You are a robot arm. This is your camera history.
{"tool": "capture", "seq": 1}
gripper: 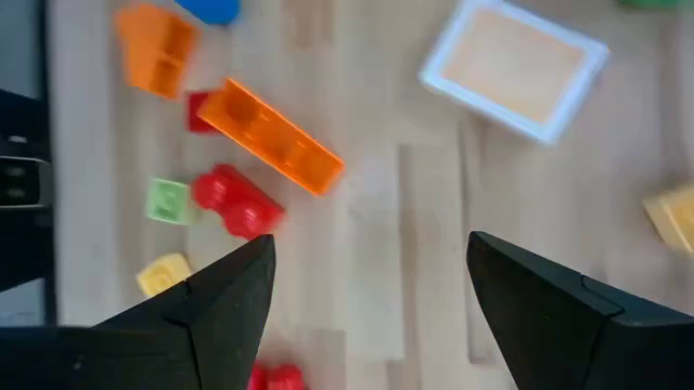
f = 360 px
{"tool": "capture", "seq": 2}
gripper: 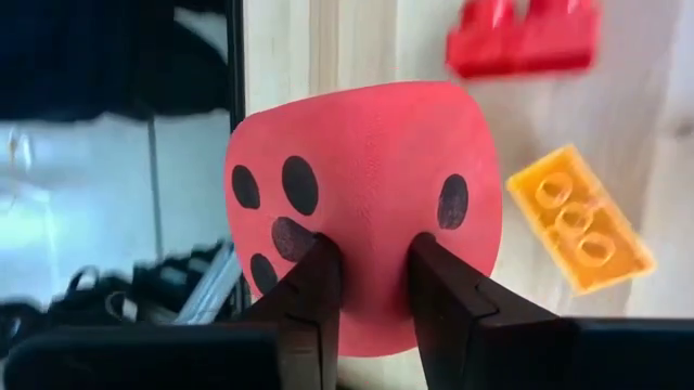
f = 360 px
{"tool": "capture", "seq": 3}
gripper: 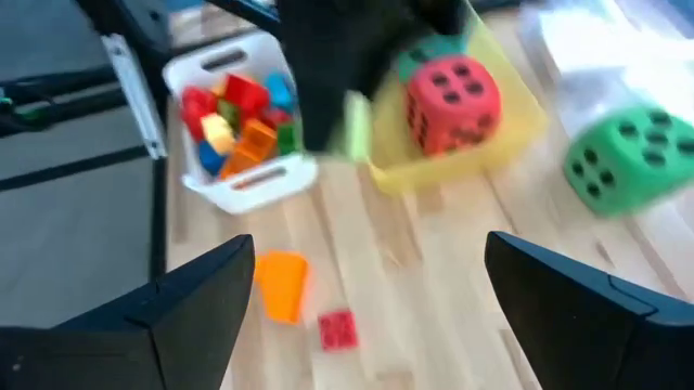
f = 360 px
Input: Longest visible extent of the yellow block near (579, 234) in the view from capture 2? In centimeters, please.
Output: Around 6.4 centimeters, longest side.
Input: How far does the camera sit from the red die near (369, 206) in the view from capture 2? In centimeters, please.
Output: The camera is 9.1 centimeters from the red die near (369, 206) in the view from capture 2.
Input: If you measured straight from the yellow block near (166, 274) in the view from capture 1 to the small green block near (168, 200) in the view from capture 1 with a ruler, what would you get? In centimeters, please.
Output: About 5.8 centimeters.
